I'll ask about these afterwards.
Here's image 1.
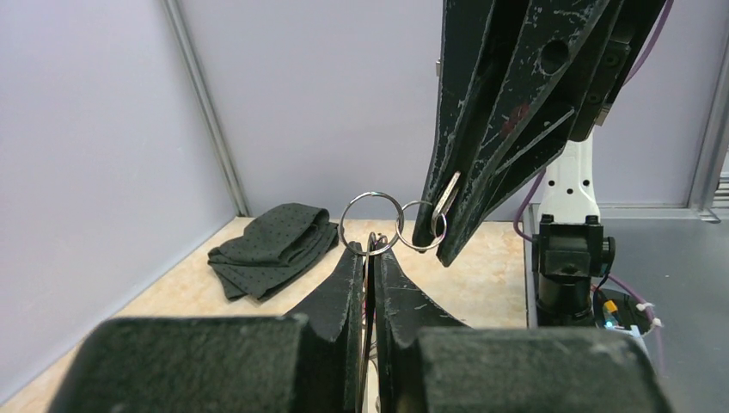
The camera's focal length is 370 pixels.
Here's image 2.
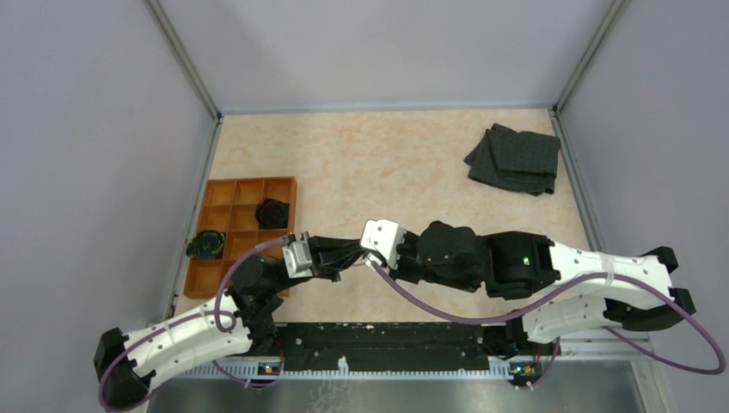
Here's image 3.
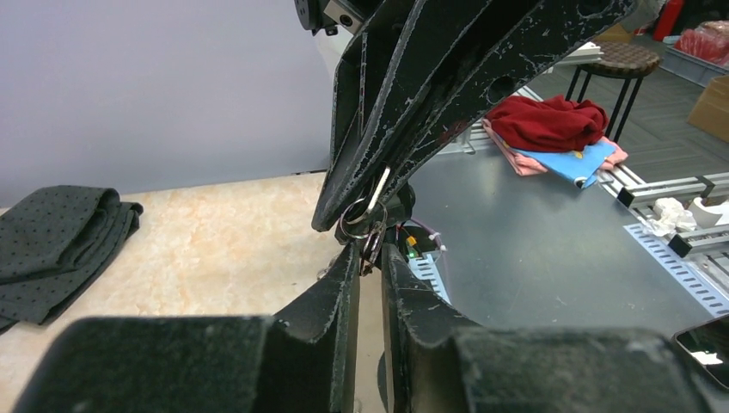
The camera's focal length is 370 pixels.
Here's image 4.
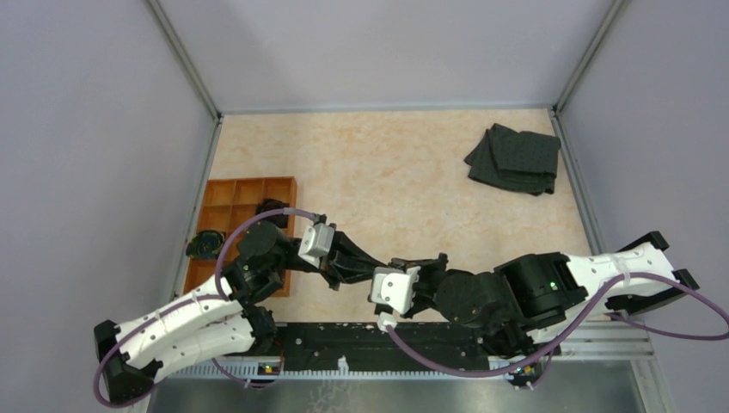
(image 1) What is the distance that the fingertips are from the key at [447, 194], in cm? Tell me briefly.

4.0cm from the fingertips.

